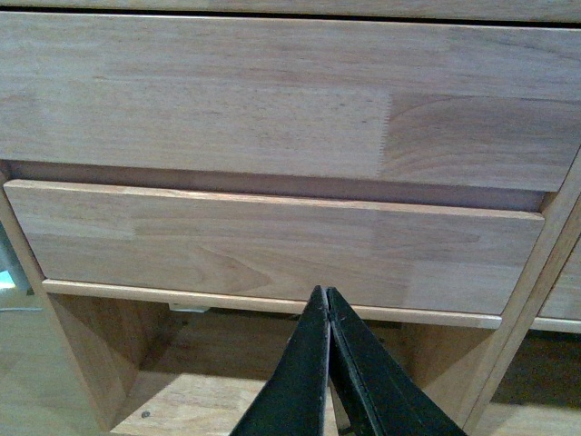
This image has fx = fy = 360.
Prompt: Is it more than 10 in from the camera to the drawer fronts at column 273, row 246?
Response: yes

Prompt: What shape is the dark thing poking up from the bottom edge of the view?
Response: A pointed, tapering wedge

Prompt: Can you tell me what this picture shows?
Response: It shows a piece of light wooden furniture with wide, plain panels stacked above an open space at the bottom, with a dark pointed object in the foreground.

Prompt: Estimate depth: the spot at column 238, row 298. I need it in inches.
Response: 16.8

